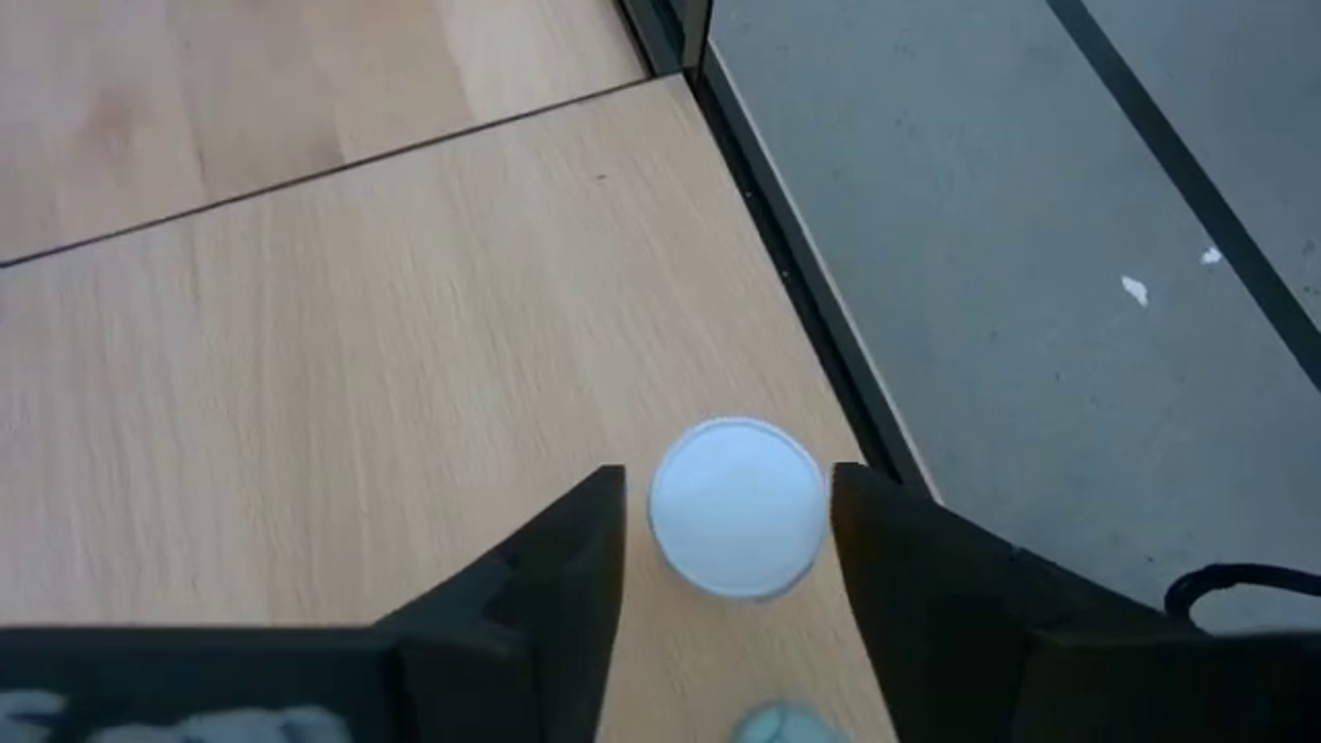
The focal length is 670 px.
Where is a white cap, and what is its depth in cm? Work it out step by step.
Pixel: (737, 508)
Edge pixels: (738, 417), (738, 599)
Size in the image = 599 - 417 = 182 px
Actual size: about 2.5 cm
Distance = focal length * actual size / size in the image = 670 * 2.5 / 182 = 9.2 cm
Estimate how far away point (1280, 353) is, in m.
0.88
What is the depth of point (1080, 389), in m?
0.86
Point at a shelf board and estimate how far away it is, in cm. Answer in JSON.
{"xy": [413, 372], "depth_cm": 16.3}
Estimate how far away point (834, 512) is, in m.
0.10
